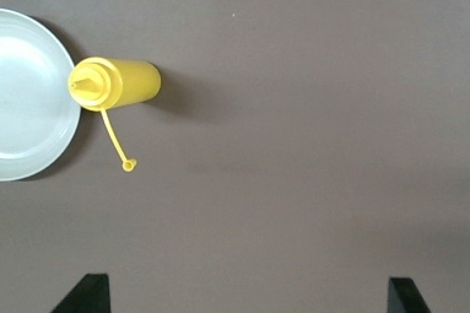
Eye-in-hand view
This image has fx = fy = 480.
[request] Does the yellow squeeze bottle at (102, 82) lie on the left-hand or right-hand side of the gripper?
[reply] Left.
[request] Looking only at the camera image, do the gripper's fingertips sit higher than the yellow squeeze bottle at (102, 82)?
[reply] No.
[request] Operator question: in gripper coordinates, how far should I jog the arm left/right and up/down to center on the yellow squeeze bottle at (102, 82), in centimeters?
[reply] 14 centimeters to the left / 6 centimeters up.
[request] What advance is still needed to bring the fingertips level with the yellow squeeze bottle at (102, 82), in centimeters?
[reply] Roughly 26 centimeters.
